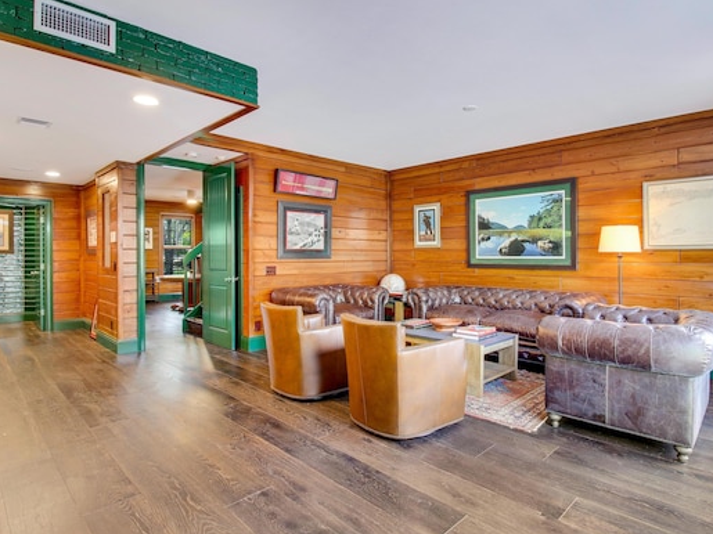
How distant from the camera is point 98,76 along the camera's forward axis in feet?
9.19

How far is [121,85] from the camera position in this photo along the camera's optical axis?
294cm

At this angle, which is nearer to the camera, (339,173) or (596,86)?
(596,86)

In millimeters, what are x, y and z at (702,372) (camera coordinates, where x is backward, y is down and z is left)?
(-2384, 608, -1990)

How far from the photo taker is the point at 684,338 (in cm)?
240

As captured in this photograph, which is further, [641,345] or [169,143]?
[169,143]

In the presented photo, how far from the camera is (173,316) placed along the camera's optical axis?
29.0ft

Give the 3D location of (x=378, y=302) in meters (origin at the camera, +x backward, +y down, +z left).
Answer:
(-5.54, 0.46, -0.30)

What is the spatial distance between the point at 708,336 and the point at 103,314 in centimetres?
679

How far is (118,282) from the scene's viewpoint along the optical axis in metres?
5.54

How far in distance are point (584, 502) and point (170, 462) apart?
2335 millimetres

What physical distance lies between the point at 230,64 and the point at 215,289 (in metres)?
3.53

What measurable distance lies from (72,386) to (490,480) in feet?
12.7

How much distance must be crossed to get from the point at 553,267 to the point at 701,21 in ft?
10.5

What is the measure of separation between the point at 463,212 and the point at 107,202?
5009 millimetres

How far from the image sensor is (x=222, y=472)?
252 cm

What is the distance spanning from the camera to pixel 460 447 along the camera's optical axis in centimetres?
275

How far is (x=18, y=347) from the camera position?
591cm

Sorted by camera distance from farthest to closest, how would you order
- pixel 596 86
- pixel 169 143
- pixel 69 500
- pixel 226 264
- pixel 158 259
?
pixel 158 259, pixel 226 264, pixel 169 143, pixel 596 86, pixel 69 500

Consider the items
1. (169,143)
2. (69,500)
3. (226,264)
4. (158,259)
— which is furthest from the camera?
(158,259)

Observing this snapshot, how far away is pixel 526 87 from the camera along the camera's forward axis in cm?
361

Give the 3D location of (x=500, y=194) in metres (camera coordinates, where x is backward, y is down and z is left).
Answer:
(-5.79, -0.99, -1.98)

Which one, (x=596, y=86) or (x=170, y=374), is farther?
(x=170, y=374)
